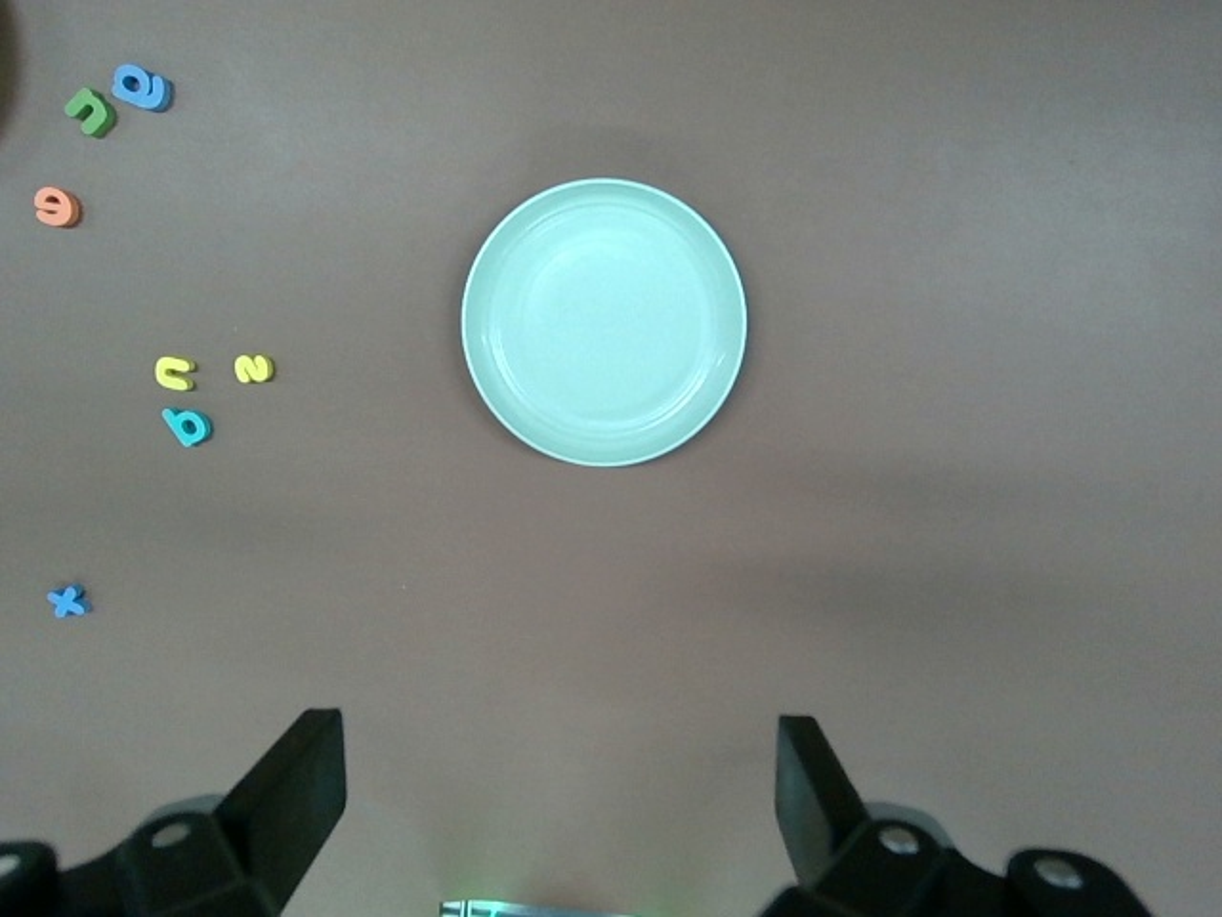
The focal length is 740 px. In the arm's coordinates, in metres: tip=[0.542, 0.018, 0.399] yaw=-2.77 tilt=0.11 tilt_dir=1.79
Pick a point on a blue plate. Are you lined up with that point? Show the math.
Blue plate: pixel (604, 304)
Spot straight below the gripper: (603, 424)
Error right in the picture ≈ 0.002 m
Error up in the picture ≈ 0.087 m
Picture right, in the arm's axes = (cos(yaw), sin(yaw)) = (cos(-2.77), sin(-2.77)) = (-0.932, -0.363)
Picture up, in the arm's axes = (-sin(yaw), cos(yaw)) = (0.363, -0.932)
Move = error right × picture right + error up × picture up = 0.002 × (-0.932, -0.363) + 0.087 × (0.363, -0.932) = (0.030, -0.082) m
Goal = tip + move = (0.542, 0.018) + (0.030, -0.082) = (0.572, -0.064) m
Length of the move = √(0.030² + (-0.082)²) = 0.087 m
Lined up (within 0.02 m)? 0.087 ≥ 0.02, so no
